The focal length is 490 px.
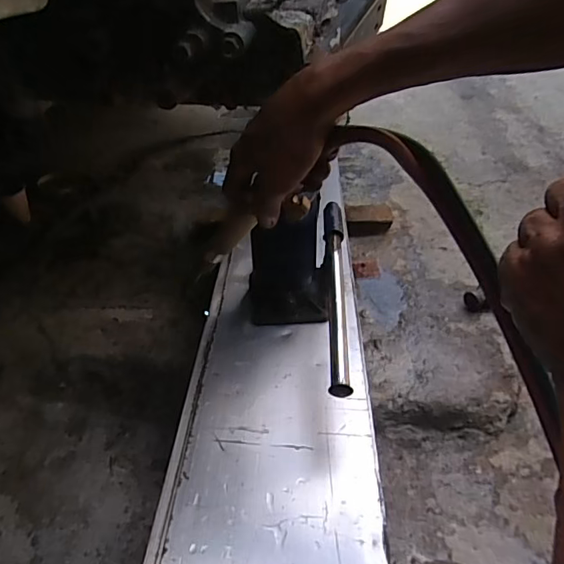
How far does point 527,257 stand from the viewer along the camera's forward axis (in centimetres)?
24.6

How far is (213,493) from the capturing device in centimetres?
50.3

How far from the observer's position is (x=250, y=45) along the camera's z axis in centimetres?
48.0

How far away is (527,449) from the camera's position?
0.69 meters

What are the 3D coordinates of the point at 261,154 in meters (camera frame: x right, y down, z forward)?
(-0.017, -0.100, 0.369)

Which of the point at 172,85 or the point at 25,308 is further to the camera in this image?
the point at 25,308

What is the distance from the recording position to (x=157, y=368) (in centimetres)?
77.9

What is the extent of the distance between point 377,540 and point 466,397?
295 mm

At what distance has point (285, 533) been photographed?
478 millimetres

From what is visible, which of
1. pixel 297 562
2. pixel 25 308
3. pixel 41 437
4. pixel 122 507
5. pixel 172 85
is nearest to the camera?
pixel 297 562

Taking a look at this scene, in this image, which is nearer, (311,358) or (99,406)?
(311,358)

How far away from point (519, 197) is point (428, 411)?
70.3 centimetres

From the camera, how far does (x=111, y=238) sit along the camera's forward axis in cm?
105.0

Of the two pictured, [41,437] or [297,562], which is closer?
[297,562]

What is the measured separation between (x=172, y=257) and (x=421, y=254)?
1.639 feet

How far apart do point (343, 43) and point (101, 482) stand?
24.56 inches

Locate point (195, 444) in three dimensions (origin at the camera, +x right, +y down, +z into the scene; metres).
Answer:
(-0.098, 0.175, 0.545)

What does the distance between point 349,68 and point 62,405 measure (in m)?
0.66

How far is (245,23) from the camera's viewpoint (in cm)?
50.1

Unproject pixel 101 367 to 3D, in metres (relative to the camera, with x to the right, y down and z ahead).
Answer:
(-0.300, 0.138, 0.794)

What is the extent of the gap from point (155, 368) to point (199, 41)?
1.644 ft

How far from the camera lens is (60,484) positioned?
0.67 m

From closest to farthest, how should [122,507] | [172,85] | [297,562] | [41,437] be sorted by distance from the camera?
[297,562]
[172,85]
[122,507]
[41,437]
